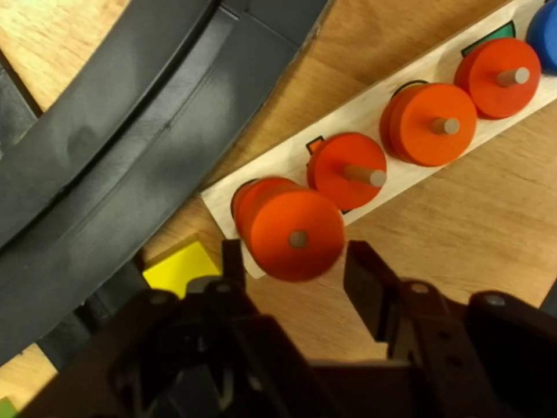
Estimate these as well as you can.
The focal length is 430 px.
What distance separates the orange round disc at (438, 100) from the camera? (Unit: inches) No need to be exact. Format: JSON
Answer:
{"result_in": 7}
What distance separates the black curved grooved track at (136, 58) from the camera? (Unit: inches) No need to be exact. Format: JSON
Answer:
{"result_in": 6}
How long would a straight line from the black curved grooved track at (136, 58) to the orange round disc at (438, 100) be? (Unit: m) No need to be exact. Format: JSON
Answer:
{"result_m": 0.13}
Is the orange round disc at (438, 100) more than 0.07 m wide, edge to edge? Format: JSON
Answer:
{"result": false}
